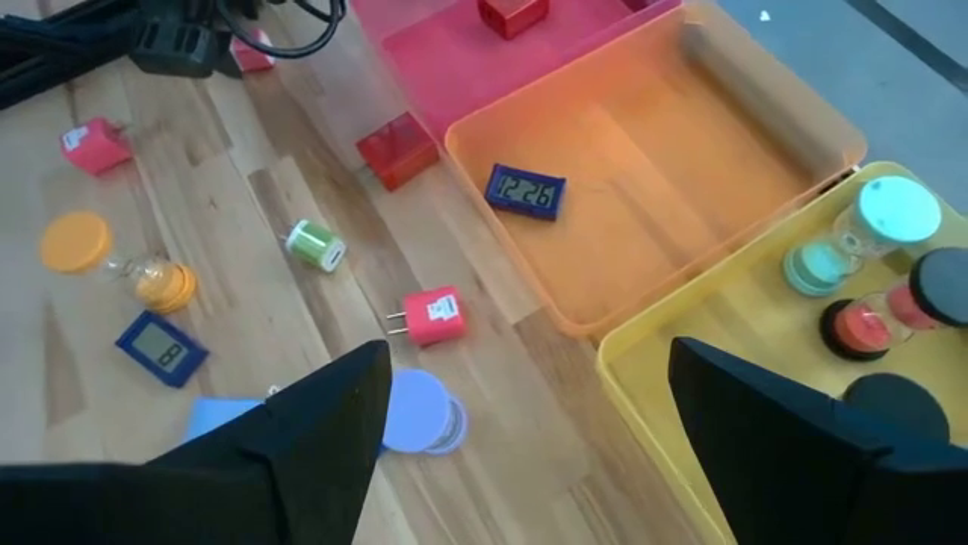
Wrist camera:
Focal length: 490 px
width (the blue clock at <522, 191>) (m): 0.037
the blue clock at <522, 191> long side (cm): 6.0
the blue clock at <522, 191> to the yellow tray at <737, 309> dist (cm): 19.0
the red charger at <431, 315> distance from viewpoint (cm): 35.1
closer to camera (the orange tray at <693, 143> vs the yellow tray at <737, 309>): yellow tray
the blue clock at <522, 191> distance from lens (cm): 40.5
